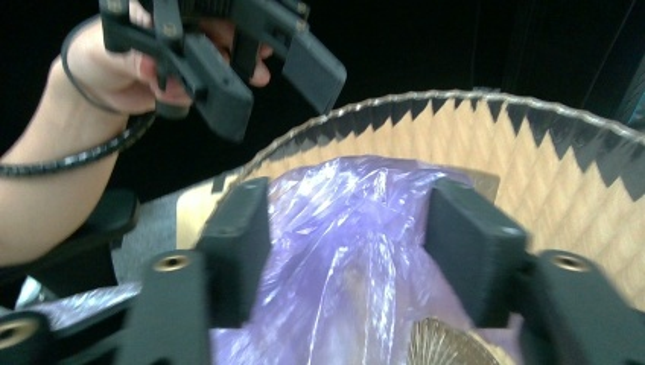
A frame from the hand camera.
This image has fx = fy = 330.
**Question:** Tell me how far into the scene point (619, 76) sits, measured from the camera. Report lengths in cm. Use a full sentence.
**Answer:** Looking through the camera, point (619, 76) is about 116.6 centimeters away.

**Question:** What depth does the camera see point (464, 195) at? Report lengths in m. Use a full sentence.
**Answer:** Seen from the camera, point (464, 195) lies at a depth of 0.089 meters.

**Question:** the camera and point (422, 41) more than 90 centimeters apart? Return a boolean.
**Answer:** true

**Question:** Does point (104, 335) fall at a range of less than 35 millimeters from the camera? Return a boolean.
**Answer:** false

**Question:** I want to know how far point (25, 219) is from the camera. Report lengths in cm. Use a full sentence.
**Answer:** The distance between the lens and point (25, 219) is 31.6 centimeters.

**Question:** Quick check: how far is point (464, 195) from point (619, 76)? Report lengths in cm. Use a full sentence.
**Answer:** The actual distance between point (464, 195) and point (619, 76) is close to 153.1 centimeters.

